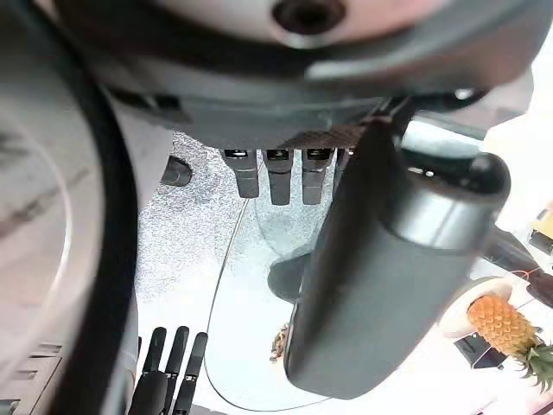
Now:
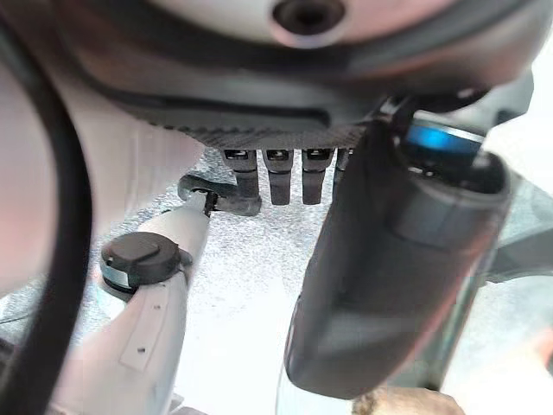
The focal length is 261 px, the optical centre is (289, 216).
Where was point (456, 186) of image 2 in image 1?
on the gripper
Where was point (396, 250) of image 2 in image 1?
on the gripper
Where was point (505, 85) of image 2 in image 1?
on the gripper
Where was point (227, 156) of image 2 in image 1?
on the gripper
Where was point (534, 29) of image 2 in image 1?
on the gripper
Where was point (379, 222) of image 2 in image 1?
on the gripper
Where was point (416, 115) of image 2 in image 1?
on the gripper
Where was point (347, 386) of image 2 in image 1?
on the gripper
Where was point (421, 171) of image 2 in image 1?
on the gripper
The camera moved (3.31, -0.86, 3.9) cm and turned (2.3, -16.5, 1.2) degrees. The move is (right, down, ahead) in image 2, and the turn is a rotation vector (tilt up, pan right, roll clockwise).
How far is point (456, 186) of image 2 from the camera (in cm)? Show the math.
In image 1: it moves with the camera, so can't triangulate
Estimated depth ≈ 4.3 cm
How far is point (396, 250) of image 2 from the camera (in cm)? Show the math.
In image 1: it moves with the camera, so can't triangulate
Estimated depth ≈ 4.9 cm
